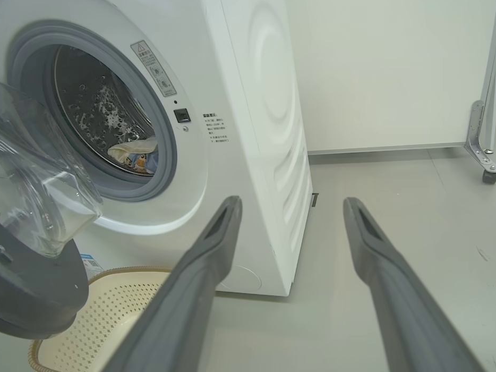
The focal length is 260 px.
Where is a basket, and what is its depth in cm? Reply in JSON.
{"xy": [78, 351], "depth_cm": 50.3}
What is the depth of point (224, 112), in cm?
35.1
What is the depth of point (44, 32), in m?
0.354
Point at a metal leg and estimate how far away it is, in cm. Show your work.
Position in the image: (491, 169)
Edge pixels: (471, 111), (488, 182)
Apparent size = √((488 − 471)² + (182 − 111)²) = 73 px
Actual size ≈ 24.0 cm
Depth = focal length × actual size ÷ apparent size = 260 × 24.0 ÷ 73 = 85.5 cm
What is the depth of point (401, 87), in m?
0.842
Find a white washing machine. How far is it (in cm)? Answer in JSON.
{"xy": [146, 64], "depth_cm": 35.1}
